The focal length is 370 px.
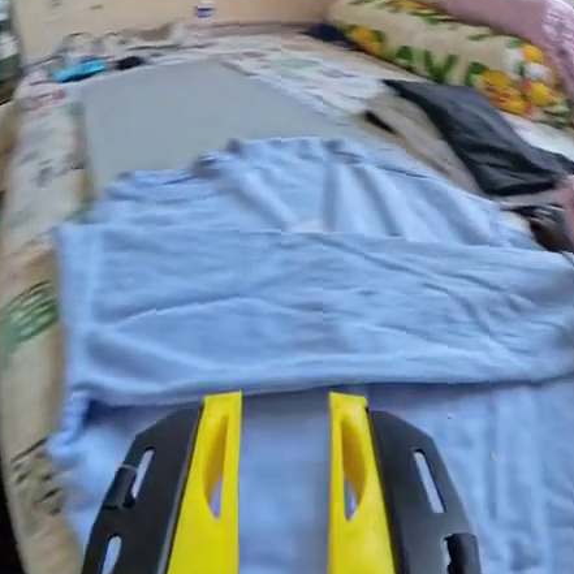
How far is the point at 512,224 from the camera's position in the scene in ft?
1.685

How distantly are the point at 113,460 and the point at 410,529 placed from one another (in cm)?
22.3

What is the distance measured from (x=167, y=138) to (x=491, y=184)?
0.552 metres

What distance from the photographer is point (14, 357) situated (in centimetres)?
30.6

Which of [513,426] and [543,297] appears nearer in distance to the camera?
[513,426]

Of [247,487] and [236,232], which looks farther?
[236,232]

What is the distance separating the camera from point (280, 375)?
0.261 metres

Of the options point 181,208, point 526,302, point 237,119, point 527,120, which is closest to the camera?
point 526,302

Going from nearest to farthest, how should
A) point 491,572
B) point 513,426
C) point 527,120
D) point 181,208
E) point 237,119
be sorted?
point 491,572 → point 513,426 → point 181,208 → point 237,119 → point 527,120

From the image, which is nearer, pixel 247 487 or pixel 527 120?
pixel 247 487

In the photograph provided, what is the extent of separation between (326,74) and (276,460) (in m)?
1.164

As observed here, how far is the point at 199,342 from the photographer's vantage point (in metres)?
0.298

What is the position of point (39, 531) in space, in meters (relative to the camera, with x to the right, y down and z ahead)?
(-0.191, 0.170, 0.193)

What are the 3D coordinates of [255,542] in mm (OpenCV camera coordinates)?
(-19, 152, 183)

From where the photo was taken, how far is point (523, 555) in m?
0.169

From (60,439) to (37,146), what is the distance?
78.2cm

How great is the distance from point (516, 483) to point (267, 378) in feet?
0.670

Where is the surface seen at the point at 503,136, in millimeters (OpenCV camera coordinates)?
(402, -311, 620)

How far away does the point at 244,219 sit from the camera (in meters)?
0.430

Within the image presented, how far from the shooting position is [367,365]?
0.855 ft

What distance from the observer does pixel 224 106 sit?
771 mm

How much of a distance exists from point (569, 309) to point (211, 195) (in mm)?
447

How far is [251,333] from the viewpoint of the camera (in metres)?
0.303
